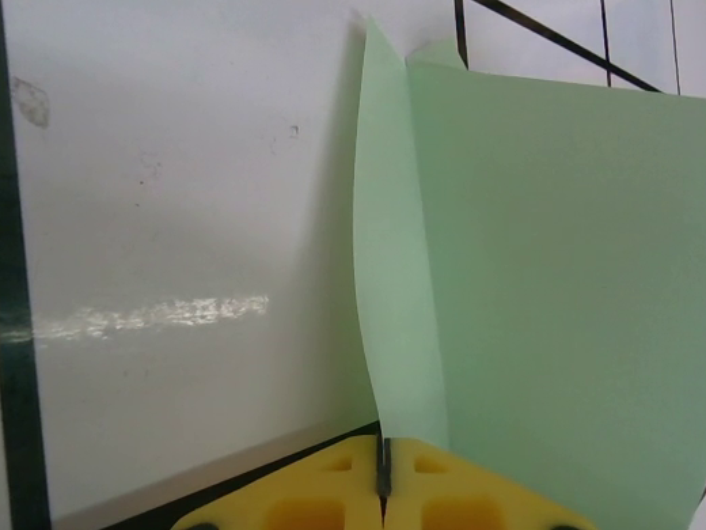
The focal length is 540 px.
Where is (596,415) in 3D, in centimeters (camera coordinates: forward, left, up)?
(10.2, -4.8, -2.9)

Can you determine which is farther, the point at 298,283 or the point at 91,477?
the point at 298,283

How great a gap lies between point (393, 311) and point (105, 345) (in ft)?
0.178

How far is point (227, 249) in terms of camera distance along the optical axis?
84 millimetres

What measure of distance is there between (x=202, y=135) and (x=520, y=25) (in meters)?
0.114

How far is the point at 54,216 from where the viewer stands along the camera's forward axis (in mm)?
68

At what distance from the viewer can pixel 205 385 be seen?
81 millimetres

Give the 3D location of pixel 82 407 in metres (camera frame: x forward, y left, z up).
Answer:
(0.069, 0.034, -0.018)

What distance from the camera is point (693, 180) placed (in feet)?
0.303

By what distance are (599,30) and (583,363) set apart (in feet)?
0.496

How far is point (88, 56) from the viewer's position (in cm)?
7.2

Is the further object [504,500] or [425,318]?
[425,318]

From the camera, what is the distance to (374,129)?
0.352ft

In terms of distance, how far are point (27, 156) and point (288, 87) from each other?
0.044 metres

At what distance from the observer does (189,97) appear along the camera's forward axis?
0.081m

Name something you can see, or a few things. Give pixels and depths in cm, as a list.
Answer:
- paper plane (555, 281): 10.6 cm

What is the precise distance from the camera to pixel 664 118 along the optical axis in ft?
0.309

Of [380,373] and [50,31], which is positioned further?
[380,373]
